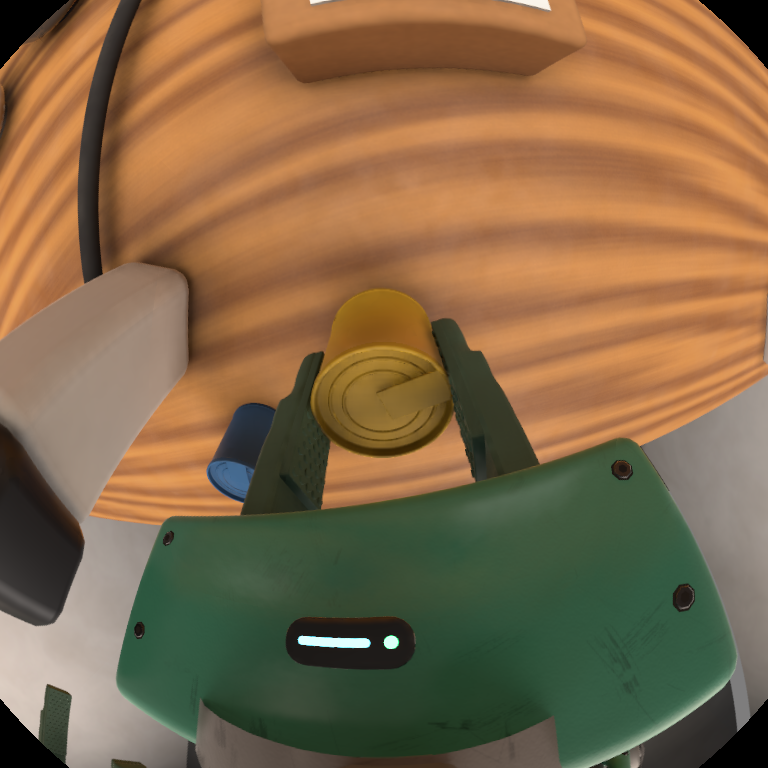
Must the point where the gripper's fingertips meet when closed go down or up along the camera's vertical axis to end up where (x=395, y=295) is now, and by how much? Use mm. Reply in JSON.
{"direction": "up", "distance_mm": 22}

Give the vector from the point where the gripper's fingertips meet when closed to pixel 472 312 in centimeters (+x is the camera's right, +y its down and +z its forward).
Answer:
(5.6, -2.6, 3.3)

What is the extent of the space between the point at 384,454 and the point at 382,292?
2.87 inches

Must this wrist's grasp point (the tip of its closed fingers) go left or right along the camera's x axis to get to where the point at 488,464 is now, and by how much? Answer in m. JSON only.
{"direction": "right", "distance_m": 0.028}

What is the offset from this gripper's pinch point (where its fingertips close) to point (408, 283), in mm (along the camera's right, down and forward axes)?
(15, -40, 22)

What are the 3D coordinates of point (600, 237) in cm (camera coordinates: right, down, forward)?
(14.1, -9.6, 14.3)

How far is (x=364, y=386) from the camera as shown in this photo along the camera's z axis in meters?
0.103

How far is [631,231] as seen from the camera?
13.7 centimetres

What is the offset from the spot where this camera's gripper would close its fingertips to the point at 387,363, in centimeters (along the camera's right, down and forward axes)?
(0.2, 1.2, -4.7)

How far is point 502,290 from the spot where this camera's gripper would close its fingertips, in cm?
8.7

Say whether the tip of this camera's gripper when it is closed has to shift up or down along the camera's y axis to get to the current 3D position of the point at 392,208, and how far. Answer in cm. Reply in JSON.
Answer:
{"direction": "up", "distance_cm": 7.5}

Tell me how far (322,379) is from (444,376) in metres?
0.041

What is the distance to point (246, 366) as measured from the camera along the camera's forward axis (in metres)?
0.198

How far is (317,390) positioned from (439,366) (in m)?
0.042

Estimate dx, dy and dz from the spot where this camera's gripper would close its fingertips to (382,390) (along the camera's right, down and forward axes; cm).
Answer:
(0.1, 2.1, -4.3)

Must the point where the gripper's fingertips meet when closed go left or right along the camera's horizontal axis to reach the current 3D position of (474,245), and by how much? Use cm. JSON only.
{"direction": "right", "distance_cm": 5.3}

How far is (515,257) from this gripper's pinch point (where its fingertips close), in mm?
99

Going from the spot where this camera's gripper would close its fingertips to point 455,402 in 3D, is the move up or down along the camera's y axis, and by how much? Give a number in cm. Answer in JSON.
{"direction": "down", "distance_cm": 2.5}

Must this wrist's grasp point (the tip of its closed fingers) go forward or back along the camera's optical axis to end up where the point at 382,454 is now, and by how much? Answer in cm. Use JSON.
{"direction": "back", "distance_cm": 2.5}

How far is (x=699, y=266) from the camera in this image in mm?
140
